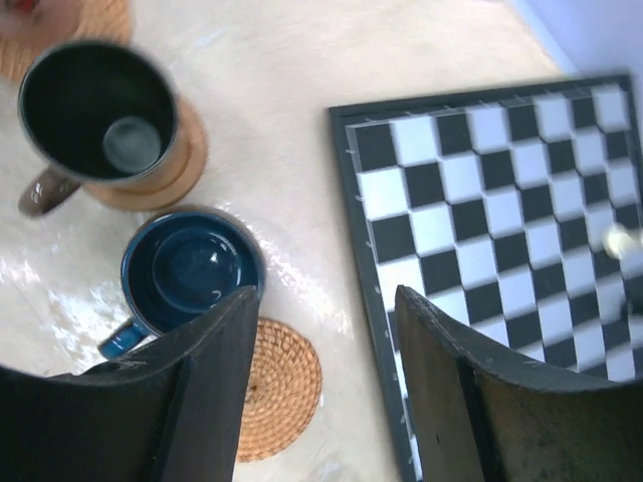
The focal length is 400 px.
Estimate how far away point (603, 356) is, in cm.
37.4
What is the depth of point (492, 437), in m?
0.06
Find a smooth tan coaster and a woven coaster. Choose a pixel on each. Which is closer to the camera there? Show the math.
Smooth tan coaster: pixel (124, 200), depth: about 26.2 cm
Woven coaster: pixel (284, 387), depth: about 29.9 cm
Comparison: 26.2 < 29.9
Answer: smooth tan coaster
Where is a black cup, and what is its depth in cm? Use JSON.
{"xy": [96, 107], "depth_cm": 22.4}
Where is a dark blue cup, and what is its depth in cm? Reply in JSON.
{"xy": [191, 256], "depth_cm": 27.4}
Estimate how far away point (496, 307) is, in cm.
33.5
